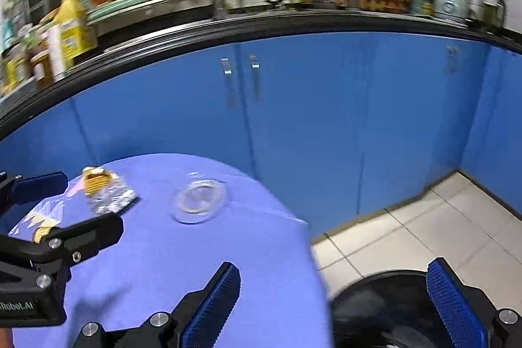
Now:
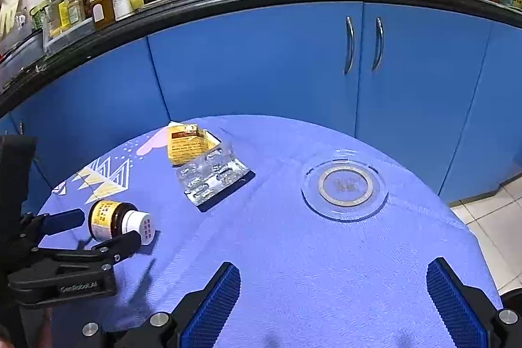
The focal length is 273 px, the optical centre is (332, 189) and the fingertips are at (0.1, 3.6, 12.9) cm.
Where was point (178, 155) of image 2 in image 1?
[90, 192]
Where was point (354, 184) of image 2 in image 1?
[207, 196]
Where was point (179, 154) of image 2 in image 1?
[91, 190]
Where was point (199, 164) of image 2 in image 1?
[104, 196]
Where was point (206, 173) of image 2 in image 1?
[108, 202]
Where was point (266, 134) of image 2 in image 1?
[154, 167]
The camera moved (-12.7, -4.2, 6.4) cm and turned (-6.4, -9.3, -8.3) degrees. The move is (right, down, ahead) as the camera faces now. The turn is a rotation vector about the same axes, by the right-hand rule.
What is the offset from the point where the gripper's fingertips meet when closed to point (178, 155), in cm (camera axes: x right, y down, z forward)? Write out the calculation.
Same point in image 1: (90, 192)
Lens distortion: too large to triangulate
Depth by eye ≈ 28.3 cm
Right of the camera ≈ -18.2 cm
Down from the camera ≈ -4.0 cm
Offset = (right, down, depth) − fingertips = (-18.2, -4.0, 28.3) − (0.1, 3.6, 12.9) = (-18.3, -7.6, 15.4) cm
Is that point where the fingertips would close? no
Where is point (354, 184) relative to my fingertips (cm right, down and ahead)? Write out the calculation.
Same point in image 1: (207, 196)
Lens distortion: too large to triangulate
Depth by eye ≈ 28.1 cm
Right of the camera = (x − centre x) × depth / focal length = (354 − 332) × 28.1 / 273 = 2.3 cm
Down from the camera = (y − centre y) × depth / focal length = (184 − 189) × 28.1 / 273 = -0.5 cm
Offset = (right, down, depth) − fingertips = (2.3, -0.5, 28.1) − (0.1, 3.6, 12.9) = (2.2, -4.1, 15.2) cm
Is that point where the fingertips would close? no
